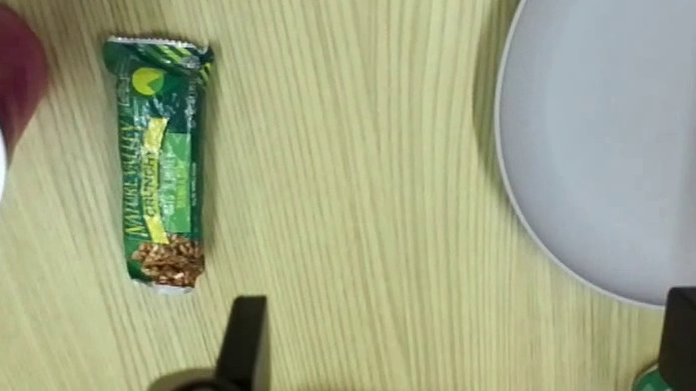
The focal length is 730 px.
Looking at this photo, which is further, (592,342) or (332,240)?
(592,342)

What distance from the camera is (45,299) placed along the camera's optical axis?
40.9 centimetres

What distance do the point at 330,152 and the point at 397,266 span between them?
8.0cm

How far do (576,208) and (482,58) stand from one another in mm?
101

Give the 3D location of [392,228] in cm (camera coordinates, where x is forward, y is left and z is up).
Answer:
(40.8, -2.4, -1.9)

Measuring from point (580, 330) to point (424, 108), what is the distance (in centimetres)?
17.6

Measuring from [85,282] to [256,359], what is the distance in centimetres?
31.0

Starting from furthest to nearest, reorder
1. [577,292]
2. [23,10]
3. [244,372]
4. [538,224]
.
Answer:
1. [577,292]
2. [538,224]
3. [23,10]
4. [244,372]

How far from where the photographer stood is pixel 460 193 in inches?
15.88

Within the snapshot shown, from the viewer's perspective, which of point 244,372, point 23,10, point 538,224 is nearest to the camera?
point 244,372

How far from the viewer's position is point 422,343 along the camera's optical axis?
1.449 feet

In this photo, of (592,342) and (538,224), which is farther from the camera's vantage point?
(592,342)

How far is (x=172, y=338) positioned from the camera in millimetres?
426

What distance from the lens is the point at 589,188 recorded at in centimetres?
40.4

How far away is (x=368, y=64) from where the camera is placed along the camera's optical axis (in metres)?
0.371

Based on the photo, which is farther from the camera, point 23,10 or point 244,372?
point 23,10

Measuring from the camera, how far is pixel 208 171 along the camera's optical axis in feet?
1.267

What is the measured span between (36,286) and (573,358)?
1.062 feet

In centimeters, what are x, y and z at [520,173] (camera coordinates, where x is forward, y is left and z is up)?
(39.0, -9.1, 1.1)

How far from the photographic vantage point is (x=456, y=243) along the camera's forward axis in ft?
1.364

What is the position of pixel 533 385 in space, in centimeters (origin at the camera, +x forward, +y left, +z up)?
(46.1, -11.8, -12.1)

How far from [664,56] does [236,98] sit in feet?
0.711

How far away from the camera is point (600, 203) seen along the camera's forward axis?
1.339 ft
